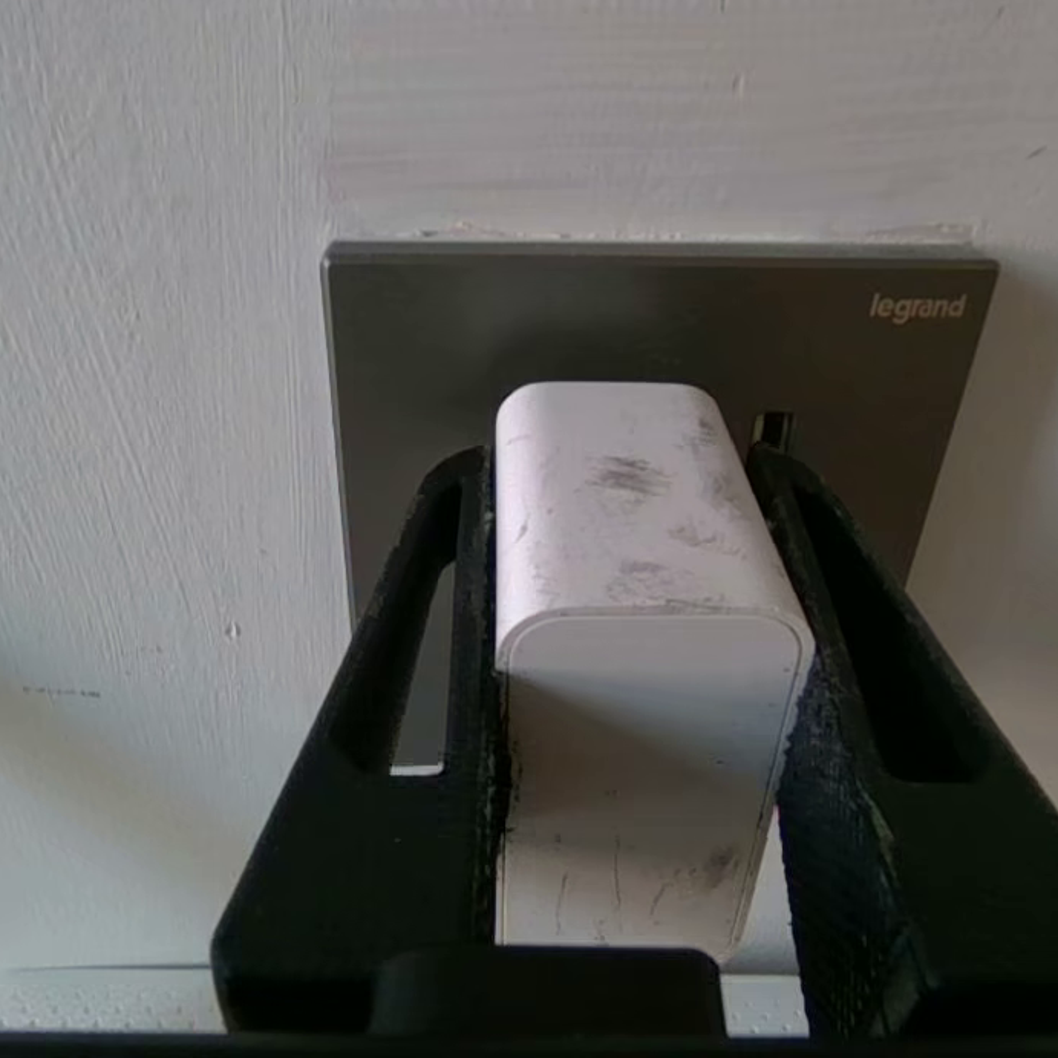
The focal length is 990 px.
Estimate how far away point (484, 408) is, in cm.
13.2
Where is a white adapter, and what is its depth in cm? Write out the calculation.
Position in the image: (654, 646)
Opposite edges: (502, 672), (806, 672)
Size in the image = 806 - 502 = 304 px
True size ≈ 2.8 cm
Depth = focal length · true size / size in the image = 990 · 2.8 / 304 = 9.1 cm
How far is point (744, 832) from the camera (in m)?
0.104
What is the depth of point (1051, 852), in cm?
7.1
